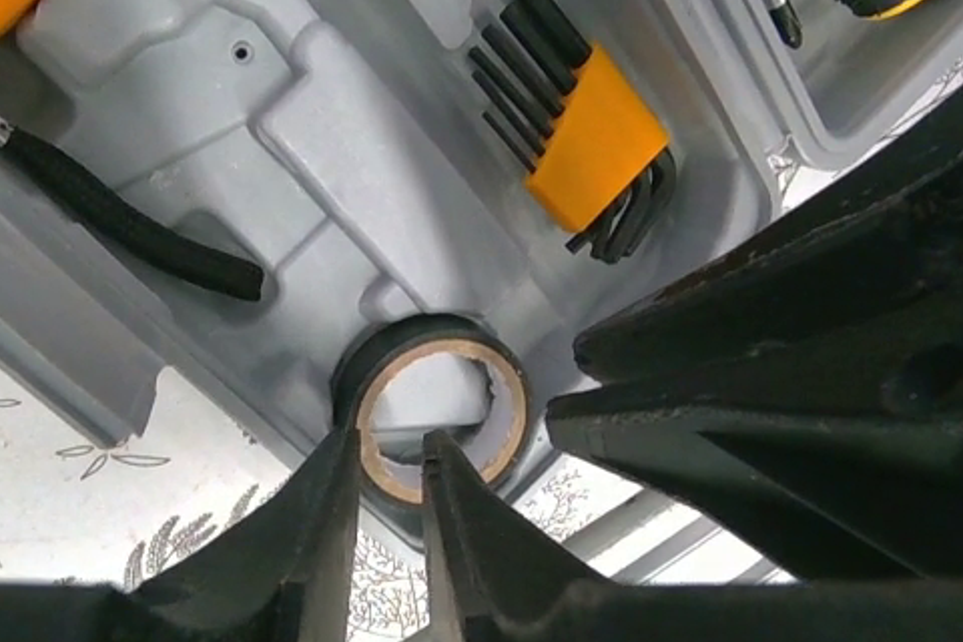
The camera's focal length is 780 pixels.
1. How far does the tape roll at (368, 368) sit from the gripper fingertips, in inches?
0.7
